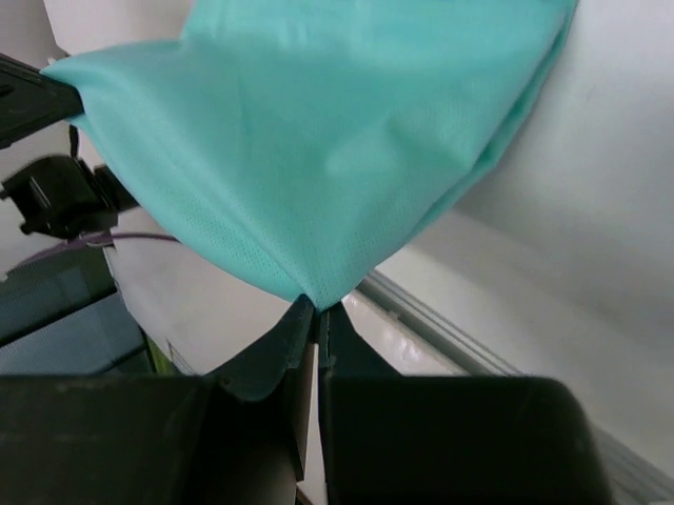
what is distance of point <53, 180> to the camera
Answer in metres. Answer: 0.449 metres.
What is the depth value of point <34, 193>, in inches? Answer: 17.5 inches.
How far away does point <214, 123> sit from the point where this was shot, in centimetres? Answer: 19.6 centimetres.
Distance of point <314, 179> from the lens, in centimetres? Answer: 17.4 centimetres.
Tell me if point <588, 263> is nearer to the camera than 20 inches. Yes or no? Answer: Yes.
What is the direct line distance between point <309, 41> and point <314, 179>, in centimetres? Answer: 11.6 centimetres.
